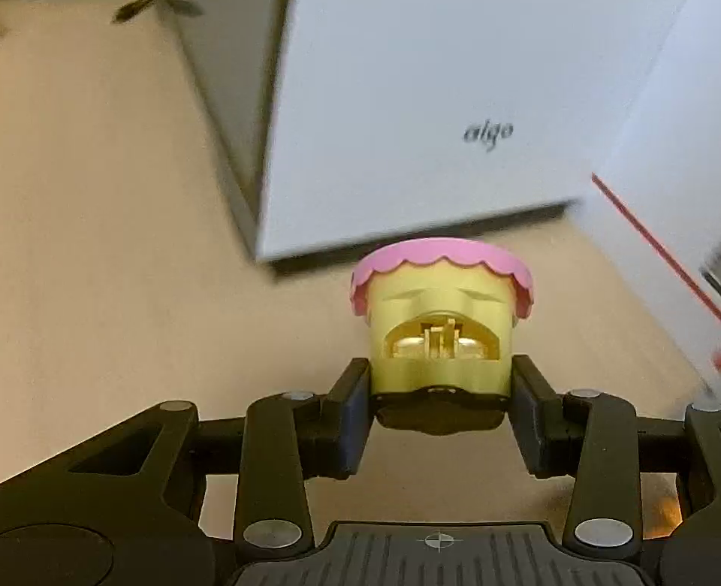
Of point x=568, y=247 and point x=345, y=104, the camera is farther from point x=568, y=247.
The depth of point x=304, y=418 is 99 mm.
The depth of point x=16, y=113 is 303 mm.
